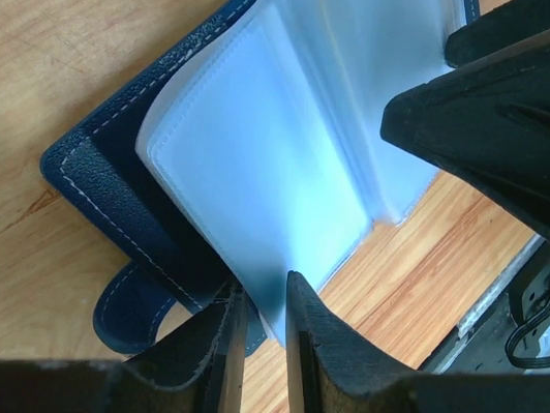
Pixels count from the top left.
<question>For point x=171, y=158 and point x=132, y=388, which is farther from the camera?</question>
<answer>point x=171, y=158</answer>
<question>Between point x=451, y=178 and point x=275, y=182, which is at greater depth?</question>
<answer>point x=451, y=178</answer>
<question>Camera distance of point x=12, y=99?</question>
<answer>102 mm</answer>
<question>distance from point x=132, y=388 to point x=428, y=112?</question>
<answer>111 mm</answer>
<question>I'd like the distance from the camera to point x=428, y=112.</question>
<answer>123 mm</answer>
